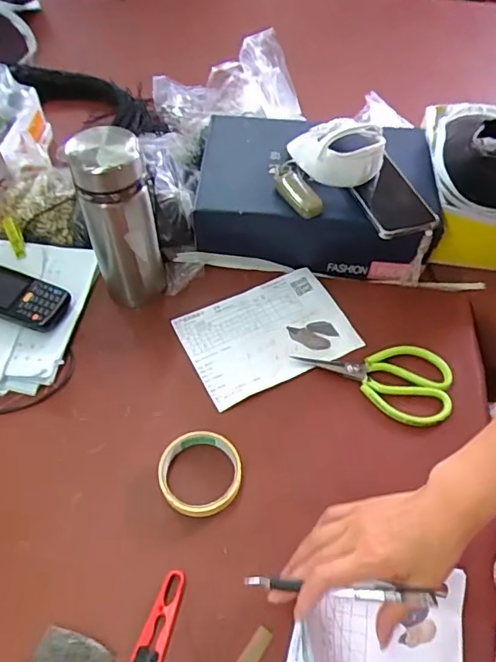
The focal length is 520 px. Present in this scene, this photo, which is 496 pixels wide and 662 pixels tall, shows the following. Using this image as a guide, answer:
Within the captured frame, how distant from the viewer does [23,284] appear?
2.242 ft

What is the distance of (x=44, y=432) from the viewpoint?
1.919 feet

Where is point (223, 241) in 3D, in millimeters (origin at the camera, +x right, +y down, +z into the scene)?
(-33, -123, 715)

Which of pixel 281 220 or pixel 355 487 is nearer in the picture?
pixel 355 487

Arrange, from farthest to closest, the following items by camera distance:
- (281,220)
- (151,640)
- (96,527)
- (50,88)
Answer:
(50,88)
(281,220)
(96,527)
(151,640)

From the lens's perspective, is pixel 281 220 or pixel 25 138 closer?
pixel 281 220

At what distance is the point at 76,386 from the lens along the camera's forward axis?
631 millimetres

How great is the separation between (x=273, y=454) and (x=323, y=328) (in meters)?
0.19

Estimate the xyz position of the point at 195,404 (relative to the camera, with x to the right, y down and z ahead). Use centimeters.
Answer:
(-6.3, 8.7, 61.6)

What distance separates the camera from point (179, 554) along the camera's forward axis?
51.7 centimetres

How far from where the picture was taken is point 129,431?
58.5 centimetres

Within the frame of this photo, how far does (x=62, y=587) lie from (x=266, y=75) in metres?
0.75

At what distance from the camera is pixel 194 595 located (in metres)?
0.50

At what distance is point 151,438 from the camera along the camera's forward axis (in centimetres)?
58.0

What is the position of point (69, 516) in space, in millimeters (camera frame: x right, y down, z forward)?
(-183, 190, 531)

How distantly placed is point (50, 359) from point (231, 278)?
0.26 metres

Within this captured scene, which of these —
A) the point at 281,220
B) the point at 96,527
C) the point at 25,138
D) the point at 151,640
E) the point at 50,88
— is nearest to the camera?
the point at 151,640

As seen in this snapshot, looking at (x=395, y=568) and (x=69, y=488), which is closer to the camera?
(x=395, y=568)

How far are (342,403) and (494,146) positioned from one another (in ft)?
1.49

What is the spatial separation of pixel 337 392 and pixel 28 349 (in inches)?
15.12

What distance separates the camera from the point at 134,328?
2.280 feet

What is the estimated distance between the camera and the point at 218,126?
75.1cm

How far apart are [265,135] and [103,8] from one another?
98.3cm
